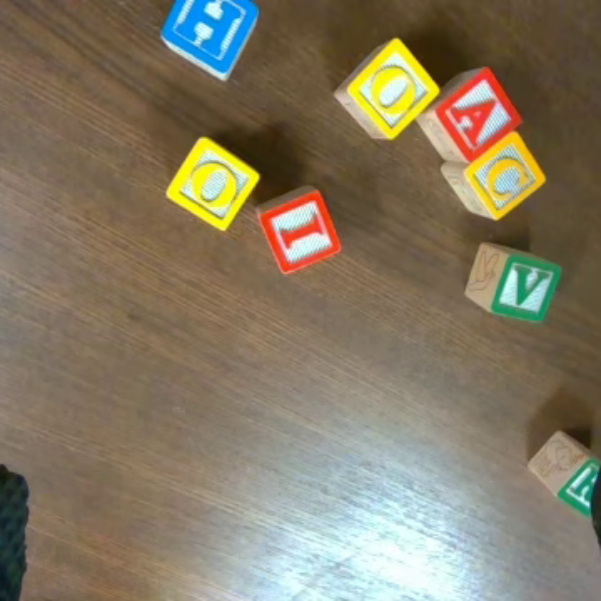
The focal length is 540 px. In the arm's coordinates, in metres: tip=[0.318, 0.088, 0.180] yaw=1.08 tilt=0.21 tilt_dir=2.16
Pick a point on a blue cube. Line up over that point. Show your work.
Blue cube: at (209, 32)
Going straight down, the gripper lands at: (254, 267)
Gap right in the picture ≈ -0.018 m
Gap up in the picture ≈ 0.105 m
Picture right, in the arm's axes = (cos(yaw), sin(yaw)) = (cos(1.08), sin(1.08)) = (0.471, 0.882)
Picture up, in the arm's axes = (-sin(yaw), cos(yaw)) = (-0.882, 0.471)
Move = gap right * picture right + gap up * picture up = -0.018 * (0.471, 0.882) + 0.105 * (-0.882, 0.471) = (-0.101, 0.034) m
Goal = tip + move = (0.318, 0.088) + (-0.101, 0.034) = (0.217, 0.122) m
Length of the move = sqrt((-0.101)^2 + 0.034^2) = 0.107 m
Lined up already (within 0.02 m)? 0.107 >= 0.02, so no
